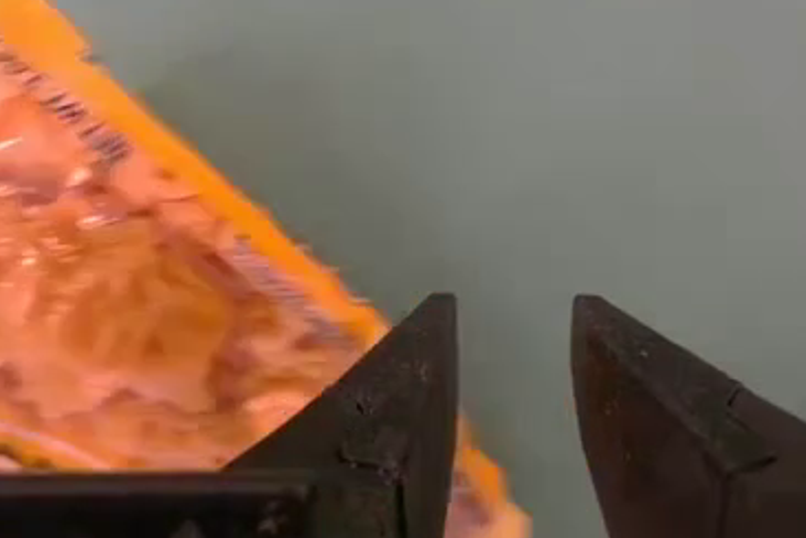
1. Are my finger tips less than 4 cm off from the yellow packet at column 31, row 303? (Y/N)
N.
